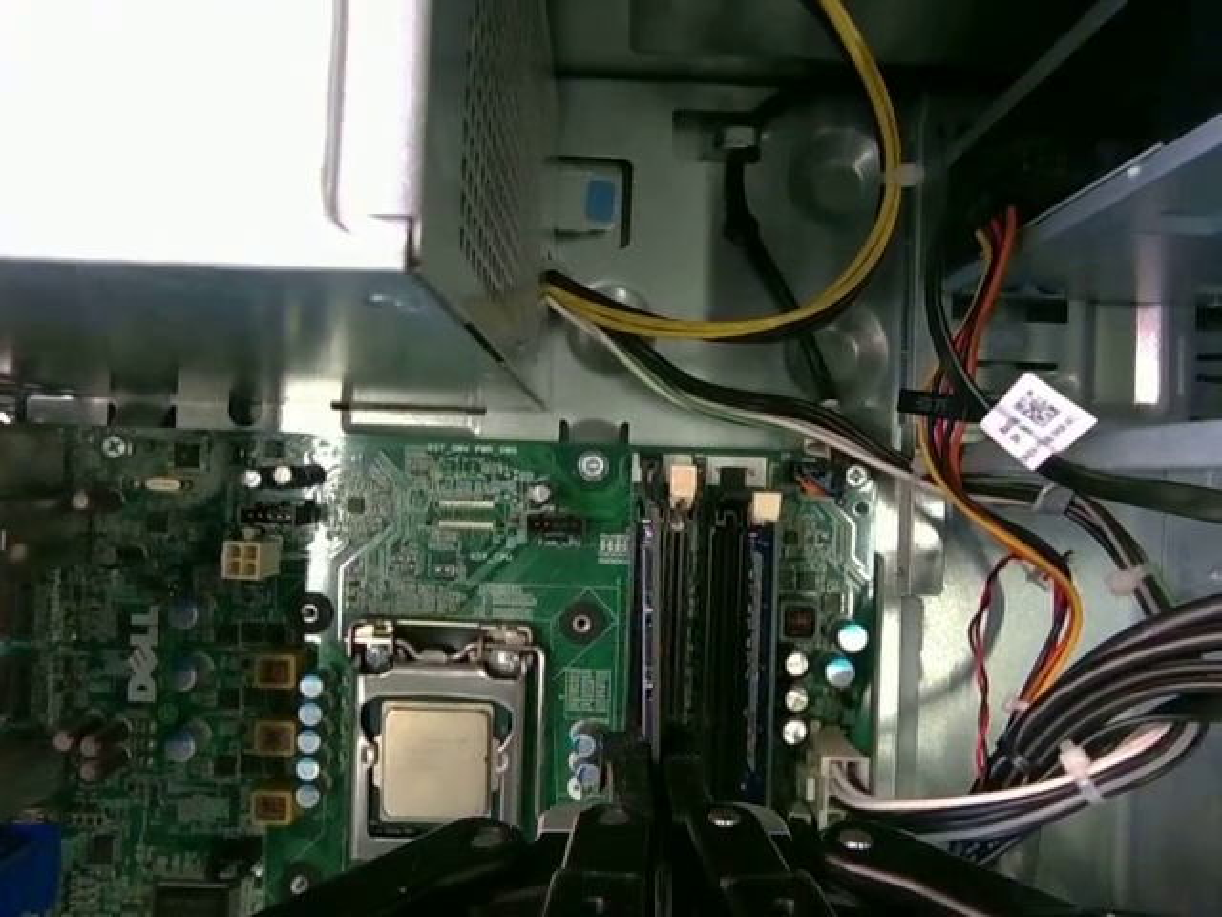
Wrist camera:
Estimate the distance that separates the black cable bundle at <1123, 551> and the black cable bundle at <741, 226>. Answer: 12.8 centimetres
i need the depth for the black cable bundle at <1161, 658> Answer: 14.6 centimetres
